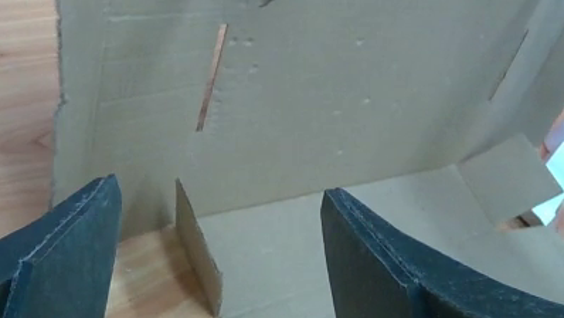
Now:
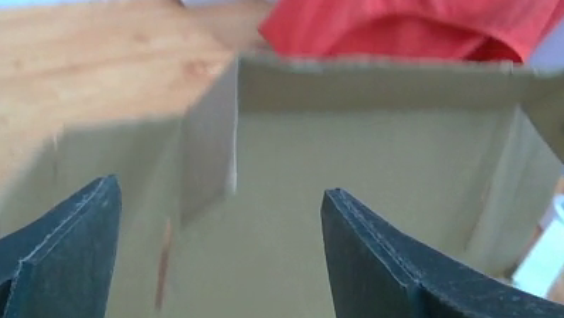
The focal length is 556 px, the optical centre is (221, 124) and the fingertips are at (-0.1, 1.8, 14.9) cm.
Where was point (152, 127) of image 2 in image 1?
out of view
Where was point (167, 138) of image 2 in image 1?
out of view
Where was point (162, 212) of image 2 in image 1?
[218, 11]
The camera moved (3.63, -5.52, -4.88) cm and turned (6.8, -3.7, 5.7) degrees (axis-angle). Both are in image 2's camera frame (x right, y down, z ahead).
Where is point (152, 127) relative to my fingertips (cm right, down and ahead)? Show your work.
Same point in image 1: out of view, so can't triangulate
Depth ≈ 24.2 cm
Right of the camera = (x − centre x) × depth / focal length = (152 − 221) × 24.2 / 556 = -3.0 cm
Down from the camera = (y − centre y) × depth / focal length = (127 − 124) × 24.2 / 556 = 0.1 cm
Offset = (right, down, depth) − fingertips = (-3.0, 0.1, 24.2) − (-0.1, 1.8, 14.9) = (-2.9, -1.7, 9.3) cm
Is that point where the fingertips would close? no
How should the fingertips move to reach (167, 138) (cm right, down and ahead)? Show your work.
Same point in image 1: out of view, so can't triangulate
Depth ≈ 24.8 cm
Right of the camera = (x − centre x) × depth / focal length = (167 − 221) × 24.8 / 556 = -2.4 cm
Down from the camera = (y − centre y) × depth / focal length = (138 − 124) × 24.8 / 556 = 0.6 cm
Offset = (right, down, depth) − fingertips = (-2.4, 0.6, 24.8) − (-0.1, 1.8, 14.9) = (-2.3, -1.2, 9.9) cm
Is that point where the fingertips would close? no
